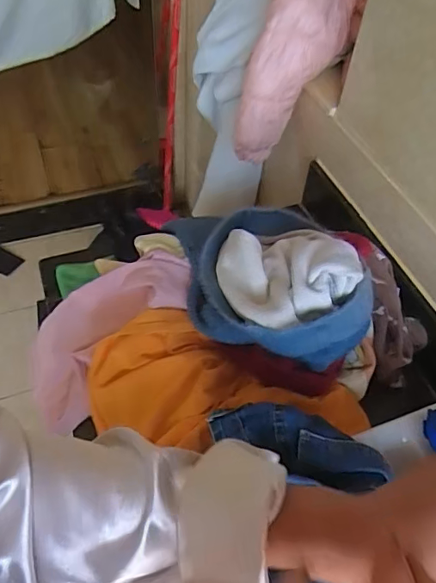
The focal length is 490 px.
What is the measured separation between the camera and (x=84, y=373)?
2.209 feet

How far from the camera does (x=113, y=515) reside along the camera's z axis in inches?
10.46

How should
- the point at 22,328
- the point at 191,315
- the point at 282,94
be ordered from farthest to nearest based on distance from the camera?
the point at 22,328
the point at 282,94
the point at 191,315

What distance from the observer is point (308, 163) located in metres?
0.896

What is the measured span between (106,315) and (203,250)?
0.580ft

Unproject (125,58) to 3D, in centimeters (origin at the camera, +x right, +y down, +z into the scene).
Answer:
(-34.1, -86.6, 181.0)

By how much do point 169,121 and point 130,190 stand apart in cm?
49.1

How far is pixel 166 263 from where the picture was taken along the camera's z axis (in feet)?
2.300

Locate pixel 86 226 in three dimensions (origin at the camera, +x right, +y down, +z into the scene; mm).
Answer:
(-463, -231, 1738)

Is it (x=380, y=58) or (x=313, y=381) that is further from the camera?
(x=380, y=58)

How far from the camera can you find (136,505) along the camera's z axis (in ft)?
0.874

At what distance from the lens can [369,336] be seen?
673mm

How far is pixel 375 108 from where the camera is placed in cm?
71.8

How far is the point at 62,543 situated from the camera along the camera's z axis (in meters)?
0.272

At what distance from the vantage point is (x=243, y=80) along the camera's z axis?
34.58 inches

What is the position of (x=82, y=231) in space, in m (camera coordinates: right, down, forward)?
(-0.474, -0.211, 1.724)

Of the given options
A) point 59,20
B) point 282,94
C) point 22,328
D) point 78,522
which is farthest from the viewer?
point 22,328

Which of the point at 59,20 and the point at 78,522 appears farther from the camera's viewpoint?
the point at 59,20

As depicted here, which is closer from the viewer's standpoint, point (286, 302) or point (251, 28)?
point (286, 302)

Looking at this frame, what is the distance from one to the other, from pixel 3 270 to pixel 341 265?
138.7cm

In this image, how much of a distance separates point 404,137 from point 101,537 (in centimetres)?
62.0

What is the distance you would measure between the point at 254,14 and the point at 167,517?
0.867 meters

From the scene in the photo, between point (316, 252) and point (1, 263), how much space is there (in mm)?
1357
